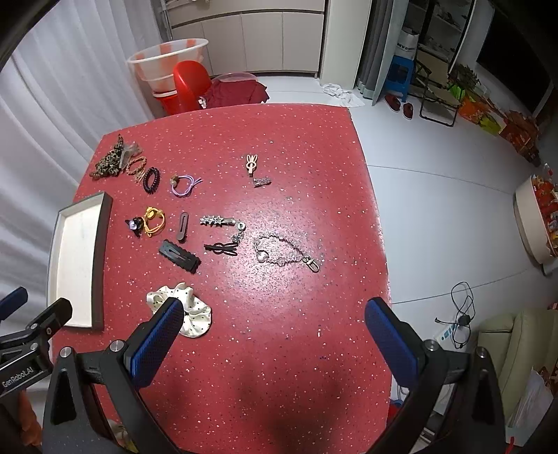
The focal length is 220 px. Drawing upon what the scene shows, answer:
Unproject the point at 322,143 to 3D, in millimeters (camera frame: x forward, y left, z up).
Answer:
(418, -103, 200)

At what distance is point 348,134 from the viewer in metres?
0.430

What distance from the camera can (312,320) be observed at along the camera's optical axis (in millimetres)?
299

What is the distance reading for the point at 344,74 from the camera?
1.231 metres

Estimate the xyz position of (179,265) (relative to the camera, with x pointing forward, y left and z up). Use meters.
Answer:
(0.326, 0.154, -0.045)

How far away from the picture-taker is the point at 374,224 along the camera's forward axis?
13.82 inches

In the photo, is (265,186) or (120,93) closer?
(265,186)

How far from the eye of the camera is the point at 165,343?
8.4 centimetres

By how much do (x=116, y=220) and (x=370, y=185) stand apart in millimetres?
526

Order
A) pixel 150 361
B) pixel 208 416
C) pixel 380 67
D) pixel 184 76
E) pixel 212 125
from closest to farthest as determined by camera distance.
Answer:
pixel 150 361
pixel 208 416
pixel 212 125
pixel 184 76
pixel 380 67

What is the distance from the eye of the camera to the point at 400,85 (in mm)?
1226

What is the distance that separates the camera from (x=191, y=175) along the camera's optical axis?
395 mm

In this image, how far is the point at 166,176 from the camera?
0.399 metres

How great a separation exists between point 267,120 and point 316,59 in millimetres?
1420

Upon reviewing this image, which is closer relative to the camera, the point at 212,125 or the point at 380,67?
the point at 212,125

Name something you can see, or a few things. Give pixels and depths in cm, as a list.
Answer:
- cream scrunchie [194,313]: 28.2 cm

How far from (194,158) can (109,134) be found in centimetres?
40.9

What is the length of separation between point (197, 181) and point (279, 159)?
165 millimetres
